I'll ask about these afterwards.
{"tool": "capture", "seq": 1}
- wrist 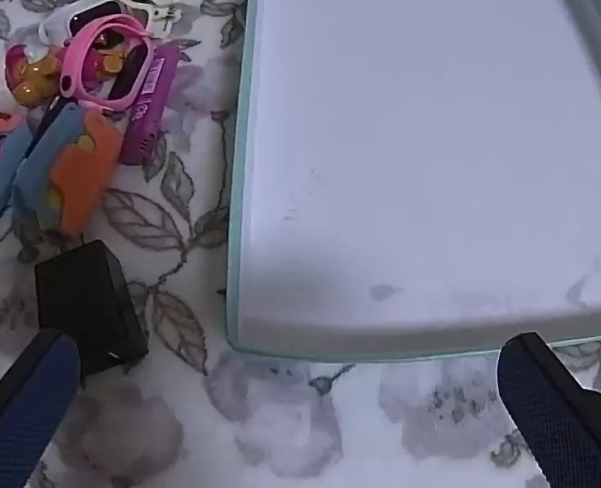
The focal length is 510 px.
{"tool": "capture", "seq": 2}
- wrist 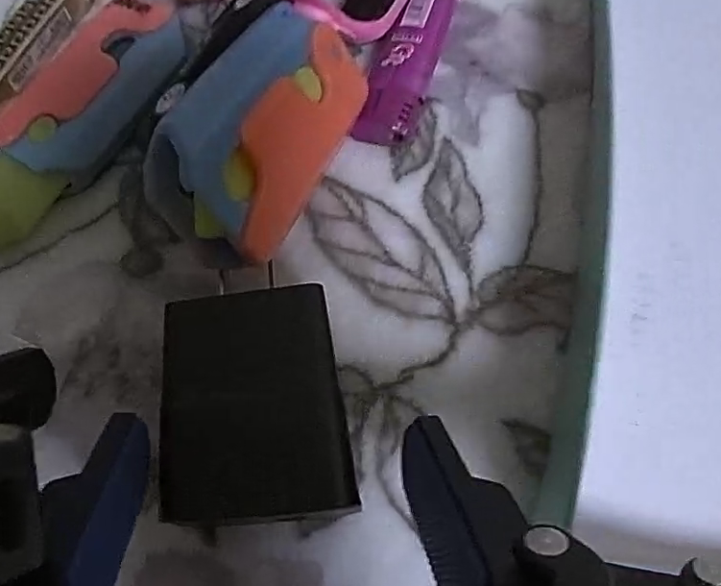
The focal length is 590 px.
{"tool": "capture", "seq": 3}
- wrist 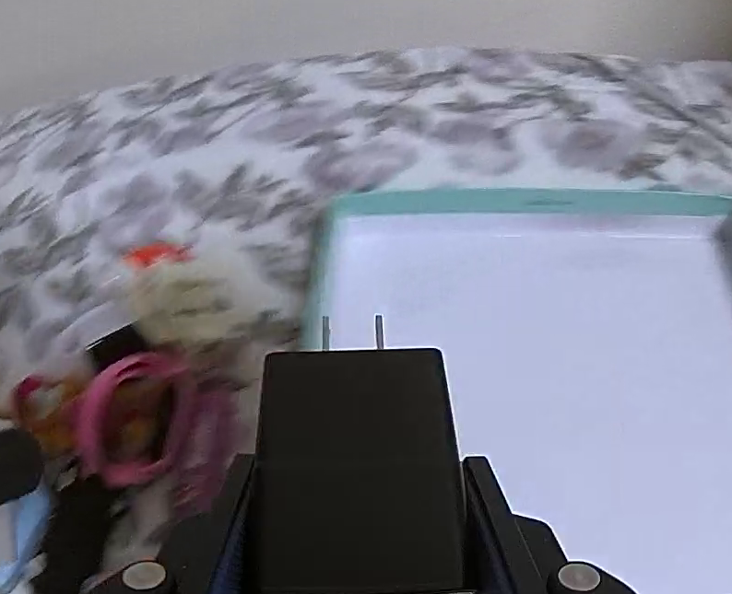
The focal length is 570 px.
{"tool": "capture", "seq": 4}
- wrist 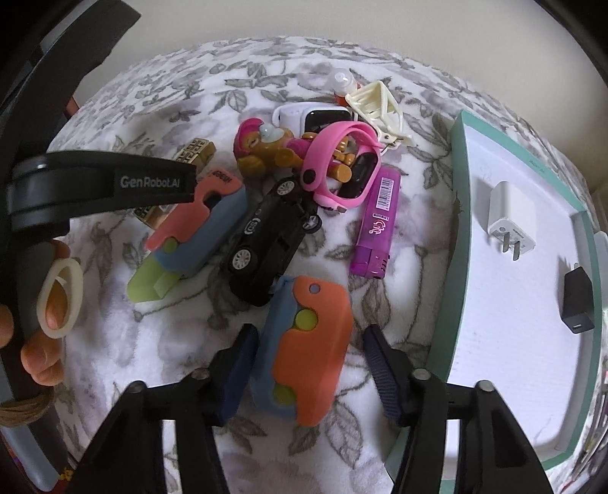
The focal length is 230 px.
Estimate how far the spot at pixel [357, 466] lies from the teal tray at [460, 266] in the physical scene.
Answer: 0.127 meters
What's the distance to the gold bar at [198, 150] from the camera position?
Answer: 0.147 meters
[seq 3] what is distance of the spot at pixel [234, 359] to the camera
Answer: 0.282 meters
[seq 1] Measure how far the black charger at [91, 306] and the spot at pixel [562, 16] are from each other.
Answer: 0.335 meters
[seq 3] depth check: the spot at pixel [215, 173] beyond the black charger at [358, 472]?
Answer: yep
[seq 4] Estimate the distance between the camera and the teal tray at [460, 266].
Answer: 0.108 meters
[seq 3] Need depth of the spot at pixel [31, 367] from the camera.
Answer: 0.298 meters
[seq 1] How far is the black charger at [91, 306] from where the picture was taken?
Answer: 0.201 meters
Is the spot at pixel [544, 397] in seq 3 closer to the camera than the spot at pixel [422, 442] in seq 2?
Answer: nope
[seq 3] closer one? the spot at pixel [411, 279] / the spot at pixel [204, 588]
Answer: the spot at pixel [204, 588]
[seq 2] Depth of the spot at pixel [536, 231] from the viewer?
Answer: 0.163 meters
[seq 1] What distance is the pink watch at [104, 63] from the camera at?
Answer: 0.261 meters
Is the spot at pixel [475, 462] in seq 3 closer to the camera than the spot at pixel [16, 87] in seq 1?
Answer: yep
